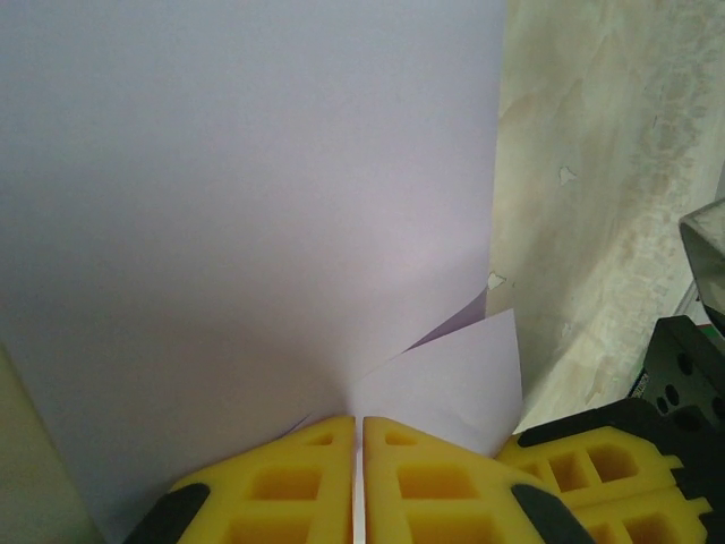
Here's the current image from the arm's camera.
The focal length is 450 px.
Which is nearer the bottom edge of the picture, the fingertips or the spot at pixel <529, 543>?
the spot at pixel <529, 543>
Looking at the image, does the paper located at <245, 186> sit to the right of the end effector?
no
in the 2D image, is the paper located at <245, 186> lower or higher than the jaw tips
higher
